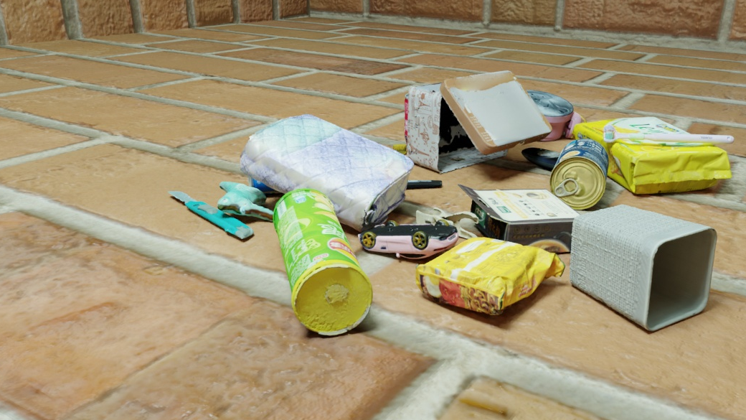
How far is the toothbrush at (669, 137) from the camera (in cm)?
97.8
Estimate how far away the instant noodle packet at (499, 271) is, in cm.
66.8
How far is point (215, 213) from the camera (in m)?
0.836
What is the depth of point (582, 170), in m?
0.899
